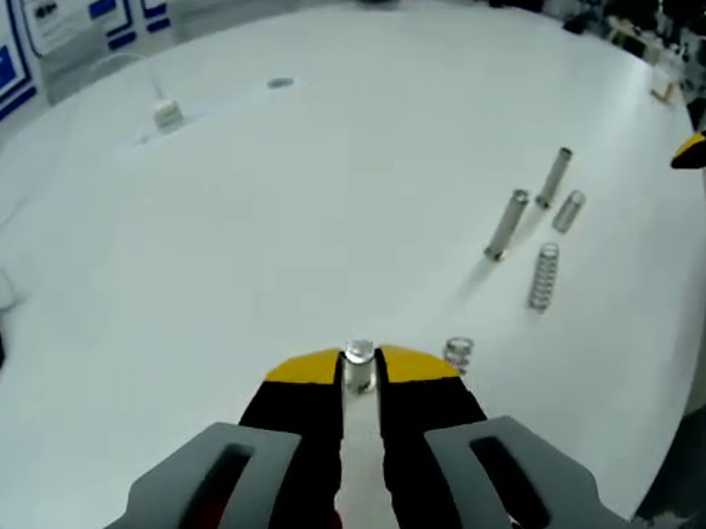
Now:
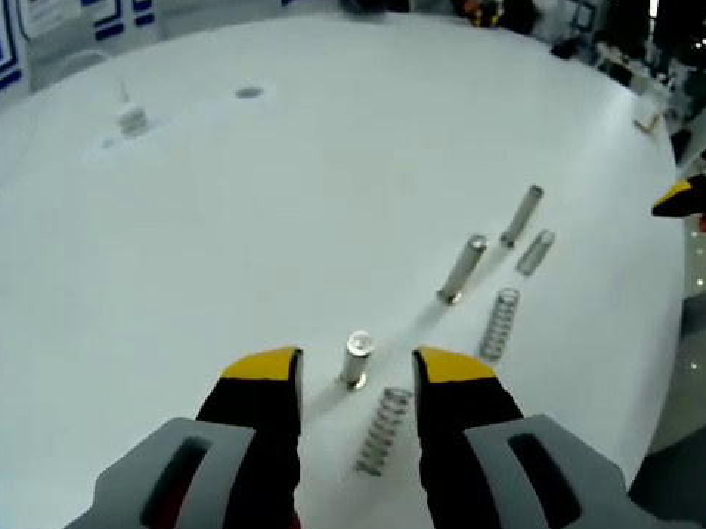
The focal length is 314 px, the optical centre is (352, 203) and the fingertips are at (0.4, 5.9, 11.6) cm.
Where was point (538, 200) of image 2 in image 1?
[567, 161]
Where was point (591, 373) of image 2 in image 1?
[628, 323]
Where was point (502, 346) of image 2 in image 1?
[549, 296]
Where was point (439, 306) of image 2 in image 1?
[487, 263]
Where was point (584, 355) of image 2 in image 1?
[620, 306]
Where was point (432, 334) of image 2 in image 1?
[481, 290]
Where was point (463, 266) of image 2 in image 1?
[507, 222]
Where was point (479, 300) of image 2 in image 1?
[523, 256]
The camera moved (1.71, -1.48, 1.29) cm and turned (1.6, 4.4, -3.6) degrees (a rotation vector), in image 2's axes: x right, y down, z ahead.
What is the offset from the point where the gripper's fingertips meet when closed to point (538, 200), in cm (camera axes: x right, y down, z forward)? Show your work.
Match in image 1: (567, 161)
Lens distortion: too large to triangulate
Depth by eye ≈ 20.3 cm
Right of the camera ≈ 13.8 cm
Down from the camera ≈ -0.3 cm
From the fingertips = (right, down, depth) − fingertips = (13.8, -0.3, 20.3) − (0.4, 5.9, 11.6) = (13.4, -6.2, 8.7) cm
If I closed now, would that point be between the fingertips? no
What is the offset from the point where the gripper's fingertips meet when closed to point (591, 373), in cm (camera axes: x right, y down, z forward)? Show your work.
Match in image 1: (628, 323)
Lens distortion: too large to triangulate
Depth by eye ≈ 15.1 cm
Right of the camera ≈ 17.2 cm
Down from the camera ≈ 12.1 cm
From the fingertips = (right, down, depth) − fingertips = (17.2, 12.1, 15.1) − (0.4, 5.9, 11.6) = (16.8, 6.2, 3.5) cm
If I closed now, would that point be between the fingertips? no
